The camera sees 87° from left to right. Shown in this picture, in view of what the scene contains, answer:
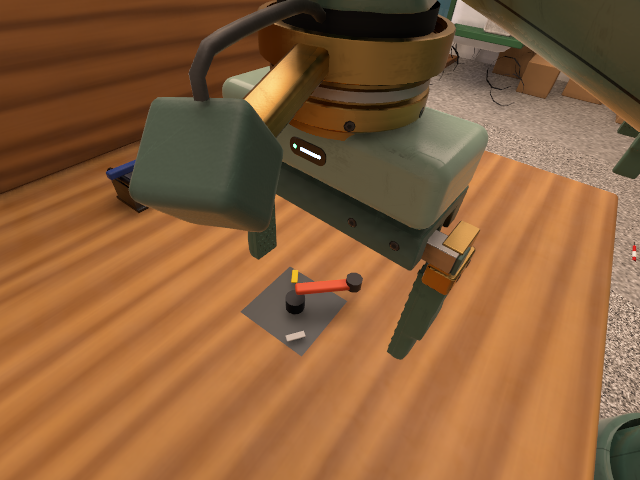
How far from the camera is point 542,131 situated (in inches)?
113.15

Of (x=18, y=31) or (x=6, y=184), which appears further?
(x=6, y=184)

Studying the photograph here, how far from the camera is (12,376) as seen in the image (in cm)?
33.4

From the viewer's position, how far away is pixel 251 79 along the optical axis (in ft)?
0.491

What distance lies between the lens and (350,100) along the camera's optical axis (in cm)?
10.9

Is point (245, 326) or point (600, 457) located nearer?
point (245, 326)

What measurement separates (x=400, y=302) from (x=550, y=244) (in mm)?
287

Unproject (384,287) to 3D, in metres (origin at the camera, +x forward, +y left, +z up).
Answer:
(0.445, -0.086, -0.063)

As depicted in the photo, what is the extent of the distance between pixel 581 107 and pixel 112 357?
436.6 cm

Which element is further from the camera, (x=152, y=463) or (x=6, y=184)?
(x=6, y=184)

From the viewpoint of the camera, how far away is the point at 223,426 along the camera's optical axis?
313 mm

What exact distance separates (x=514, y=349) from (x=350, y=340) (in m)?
0.192

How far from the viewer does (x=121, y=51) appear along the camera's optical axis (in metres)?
0.582

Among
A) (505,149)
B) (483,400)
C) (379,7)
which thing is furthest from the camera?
(505,149)

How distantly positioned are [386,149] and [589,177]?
2.955 m

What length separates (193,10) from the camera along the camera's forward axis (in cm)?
65.3

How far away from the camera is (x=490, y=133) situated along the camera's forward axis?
278.3 cm

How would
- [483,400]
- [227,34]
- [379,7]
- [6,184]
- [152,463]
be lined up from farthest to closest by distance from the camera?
[6,184]
[483,400]
[152,463]
[379,7]
[227,34]

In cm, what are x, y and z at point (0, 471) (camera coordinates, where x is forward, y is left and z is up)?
(27.9, 26.6, -19.3)

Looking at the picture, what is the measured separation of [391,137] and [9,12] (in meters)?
0.619

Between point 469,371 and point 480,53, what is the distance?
5.011 meters

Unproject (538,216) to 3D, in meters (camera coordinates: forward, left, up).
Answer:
(0.578, -0.377, 0.041)

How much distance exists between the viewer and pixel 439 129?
124 millimetres
